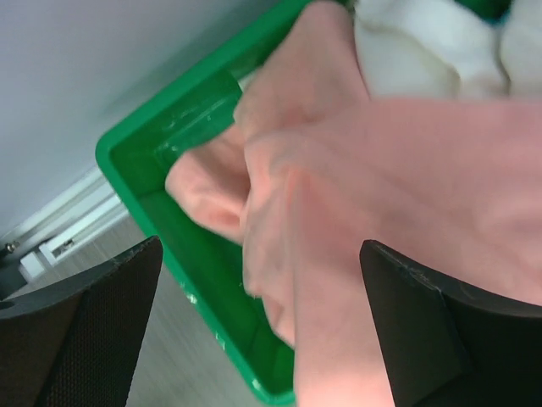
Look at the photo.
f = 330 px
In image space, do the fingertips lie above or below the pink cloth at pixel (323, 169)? Below.
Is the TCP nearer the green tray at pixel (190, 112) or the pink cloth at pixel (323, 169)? The pink cloth.
